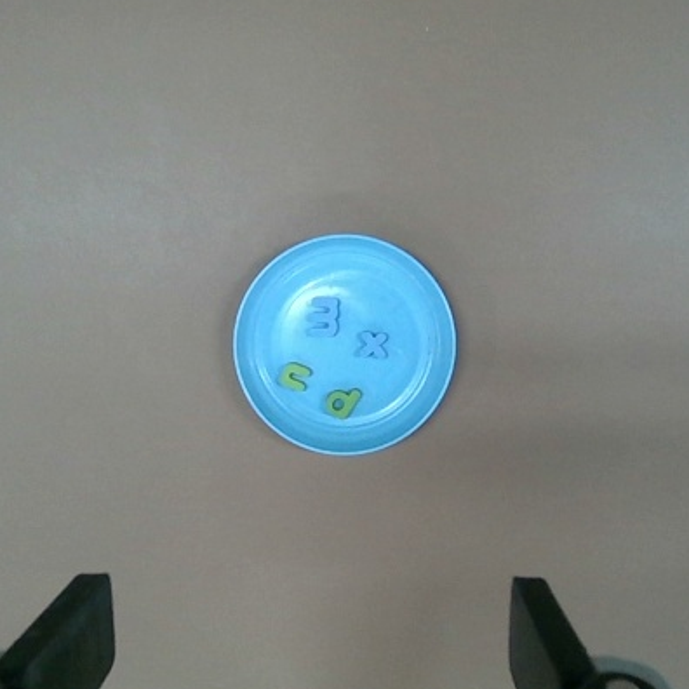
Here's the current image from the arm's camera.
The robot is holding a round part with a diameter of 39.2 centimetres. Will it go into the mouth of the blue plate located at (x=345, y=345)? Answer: no
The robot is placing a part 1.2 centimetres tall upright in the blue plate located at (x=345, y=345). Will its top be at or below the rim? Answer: yes
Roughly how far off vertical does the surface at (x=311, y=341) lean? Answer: ~90 deg
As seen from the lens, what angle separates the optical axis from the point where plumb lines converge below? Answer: ~6 deg
